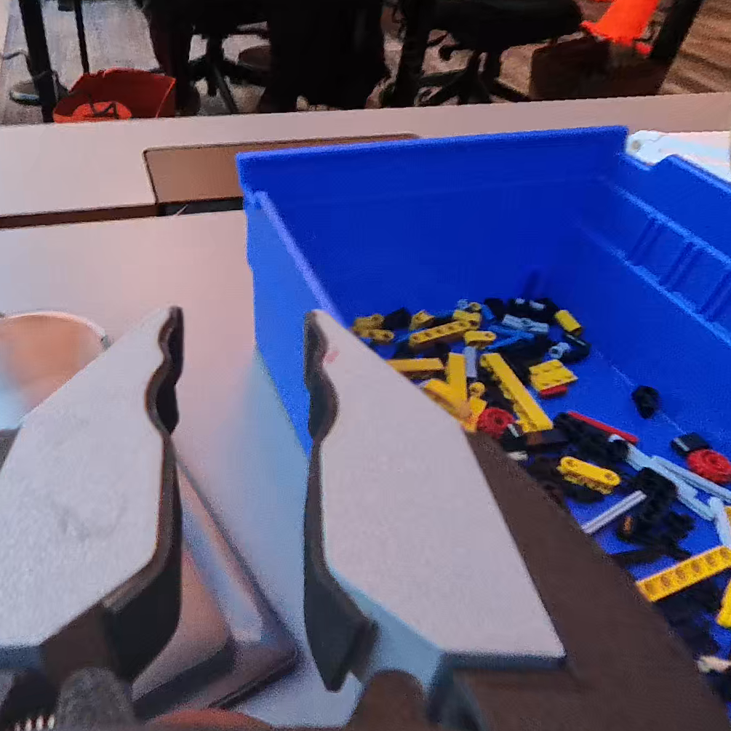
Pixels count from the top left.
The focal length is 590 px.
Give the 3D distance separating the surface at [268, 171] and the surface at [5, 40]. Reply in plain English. Looks like 342 cm.
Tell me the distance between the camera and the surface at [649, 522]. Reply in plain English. 27 cm or so.
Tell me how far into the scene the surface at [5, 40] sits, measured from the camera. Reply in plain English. Close to 269 cm.
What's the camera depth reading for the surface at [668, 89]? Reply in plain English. Depth: 328 cm.
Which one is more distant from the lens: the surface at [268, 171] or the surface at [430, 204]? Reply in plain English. The surface at [430, 204] lies farther out.
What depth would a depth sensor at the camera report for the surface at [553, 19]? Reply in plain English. Roughly 226 cm.
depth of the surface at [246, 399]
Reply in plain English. The surface at [246, 399] sits about 29 cm away.
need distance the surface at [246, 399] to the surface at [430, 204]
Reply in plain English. Approximately 14 cm.
